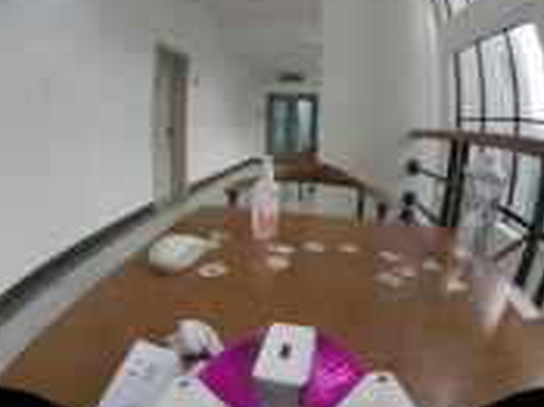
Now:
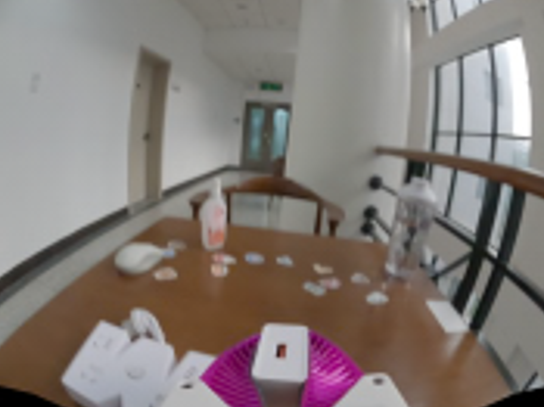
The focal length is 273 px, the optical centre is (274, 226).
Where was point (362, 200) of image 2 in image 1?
[401, 185]
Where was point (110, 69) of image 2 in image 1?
[127, 65]
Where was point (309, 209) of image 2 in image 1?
[350, 196]
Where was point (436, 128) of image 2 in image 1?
[460, 115]
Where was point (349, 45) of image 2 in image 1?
[376, 27]
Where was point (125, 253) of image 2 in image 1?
[161, 246]
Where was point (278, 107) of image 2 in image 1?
[300, 98]
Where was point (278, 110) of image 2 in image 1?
[300, 101]
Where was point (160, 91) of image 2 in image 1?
[180, 86]
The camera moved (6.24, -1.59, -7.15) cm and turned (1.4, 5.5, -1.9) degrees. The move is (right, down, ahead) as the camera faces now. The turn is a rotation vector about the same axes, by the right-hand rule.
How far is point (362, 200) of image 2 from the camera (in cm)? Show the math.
Match in image 1: (401, 185)
Lens distortion: too large to triangulate
Estimated depth ≈ 153.9 cm
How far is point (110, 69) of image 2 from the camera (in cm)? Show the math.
Match in image 1: (127, 65)
Lens distortion: too large to triangulate
Estimated depth ≈ 199.9 cm
